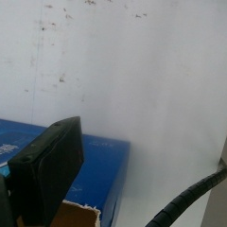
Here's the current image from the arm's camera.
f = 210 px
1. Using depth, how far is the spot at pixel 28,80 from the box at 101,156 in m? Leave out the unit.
0.167
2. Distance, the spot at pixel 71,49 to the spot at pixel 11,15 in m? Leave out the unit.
0.097
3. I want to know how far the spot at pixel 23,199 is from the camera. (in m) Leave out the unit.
0.069
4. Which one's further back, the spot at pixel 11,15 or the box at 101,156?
spot at pixel 11,15
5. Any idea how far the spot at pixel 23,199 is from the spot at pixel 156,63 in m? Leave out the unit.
0.255
